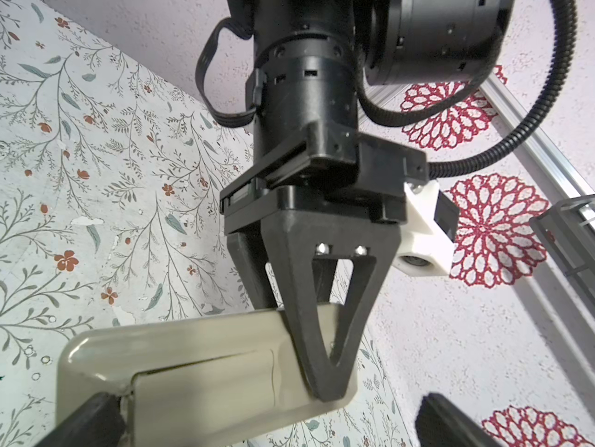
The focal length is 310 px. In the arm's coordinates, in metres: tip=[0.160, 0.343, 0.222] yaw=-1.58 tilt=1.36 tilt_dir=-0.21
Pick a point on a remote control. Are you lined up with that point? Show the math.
Remote control: pixel (204, 377)
Going straight down, the gripper lands at: (209, 434)
Offset right in the picture ≈ -0.010 m
Offset up in the picture ≈ 0.013 m
Picture right, in the arm's axes = (cos(yaw), sin(yaw)) = (cos(-1.58), sin(-1.58)) = (-0.009, -1.000)
Picture up, in the arm's axes = (-sin(yaw), cos(yaw)) = (1.000, -0.009)
Move = offset right * picture right + offset up * picture up = -0.010 * (-0.009, -1.000) + 0.013 * (1.000, -0.009) = (0.013, 0.010) m
Goal = tip + move = (0.160, 0.343) + (0.013, 0.010) = (0.173, 0.353) m
Length of the move = sqrt(0.013^2 + 0.010^2) = 0.016 m
Lined up (within 0.02 m)? 0.016 < 0.02, so yes
